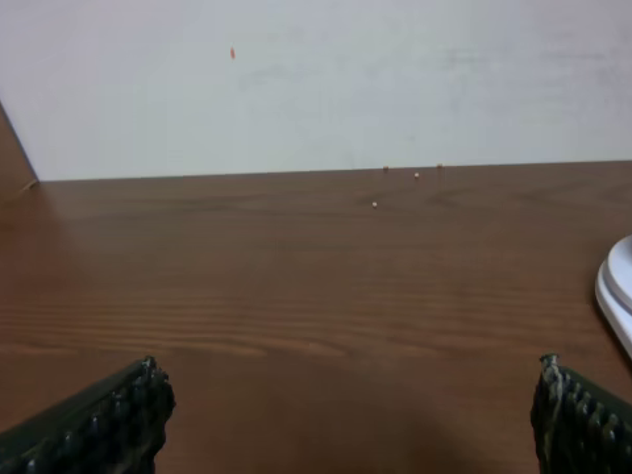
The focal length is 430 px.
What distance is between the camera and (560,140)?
1.792 ft

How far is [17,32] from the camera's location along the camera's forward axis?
585mm

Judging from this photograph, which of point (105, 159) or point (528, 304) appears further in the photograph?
point (105, 159)

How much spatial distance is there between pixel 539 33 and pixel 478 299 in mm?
350

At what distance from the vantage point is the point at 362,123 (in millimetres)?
577

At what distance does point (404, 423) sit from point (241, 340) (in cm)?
14.4

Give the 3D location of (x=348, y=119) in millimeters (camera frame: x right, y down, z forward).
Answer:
(45, -159, 576)

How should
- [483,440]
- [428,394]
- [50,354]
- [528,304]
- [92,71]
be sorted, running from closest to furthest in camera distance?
[483,440], [428,394], [528,304], [50,354], [92,71]

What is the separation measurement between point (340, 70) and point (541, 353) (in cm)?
41.0

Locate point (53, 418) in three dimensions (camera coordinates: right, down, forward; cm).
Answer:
(-4.2, 2.9, 7.3)

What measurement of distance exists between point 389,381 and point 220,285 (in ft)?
0.625

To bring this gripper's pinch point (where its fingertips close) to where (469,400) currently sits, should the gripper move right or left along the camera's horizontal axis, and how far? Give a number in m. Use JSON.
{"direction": "right", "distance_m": 0.092}

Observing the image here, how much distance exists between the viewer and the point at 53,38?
0.582 m

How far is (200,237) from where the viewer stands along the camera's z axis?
19.30 inches

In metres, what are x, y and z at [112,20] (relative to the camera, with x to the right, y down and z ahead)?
(-0.254, -0.272, 0.557)

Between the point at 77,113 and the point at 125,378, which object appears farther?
the point at 77,113

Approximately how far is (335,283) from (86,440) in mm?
318

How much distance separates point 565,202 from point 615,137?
0.160 metres

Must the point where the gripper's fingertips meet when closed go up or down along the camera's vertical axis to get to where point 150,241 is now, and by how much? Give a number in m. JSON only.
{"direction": "up", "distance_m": 0.029}

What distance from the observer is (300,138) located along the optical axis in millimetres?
602

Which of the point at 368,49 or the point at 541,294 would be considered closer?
the point at 541,294

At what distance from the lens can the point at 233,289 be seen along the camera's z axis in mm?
403

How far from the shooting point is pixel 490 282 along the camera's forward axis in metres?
0.365

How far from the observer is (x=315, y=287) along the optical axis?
0.390m

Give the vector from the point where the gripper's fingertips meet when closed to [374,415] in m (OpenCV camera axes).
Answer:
(0.030, 0.080, 0.175)

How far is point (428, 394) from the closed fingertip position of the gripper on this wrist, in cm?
20.7

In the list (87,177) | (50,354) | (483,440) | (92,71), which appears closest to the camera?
(483,440)
